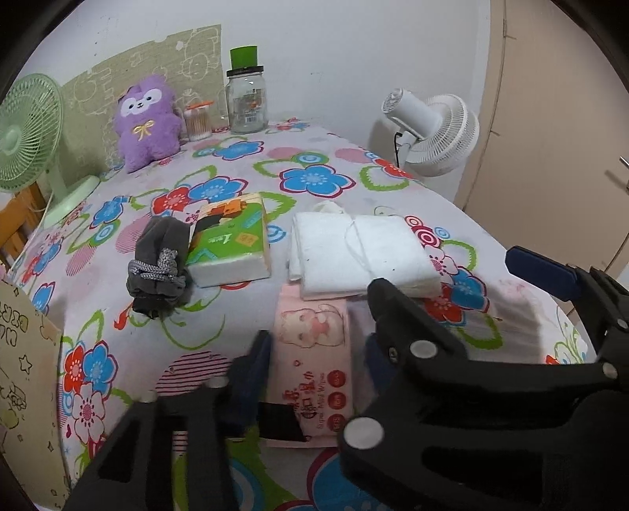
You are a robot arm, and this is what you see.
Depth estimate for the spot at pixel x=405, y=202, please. around 22.4 cm
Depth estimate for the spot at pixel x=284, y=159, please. around 29.4 cm
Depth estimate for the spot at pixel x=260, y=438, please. around 9.2 cm
